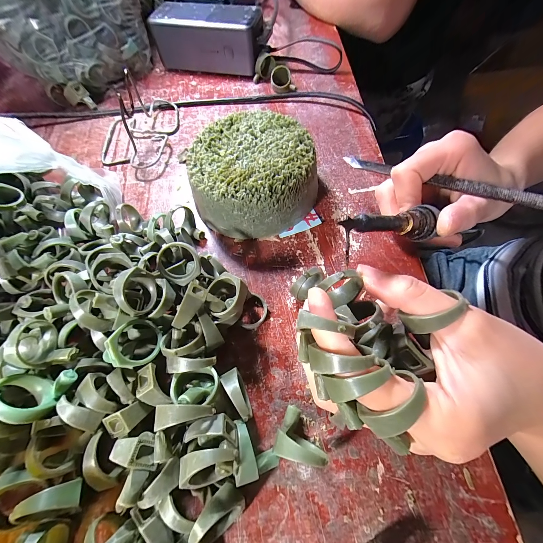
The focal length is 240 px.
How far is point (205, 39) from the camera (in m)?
0.275
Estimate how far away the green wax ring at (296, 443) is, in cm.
13.3
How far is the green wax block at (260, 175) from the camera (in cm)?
20.6
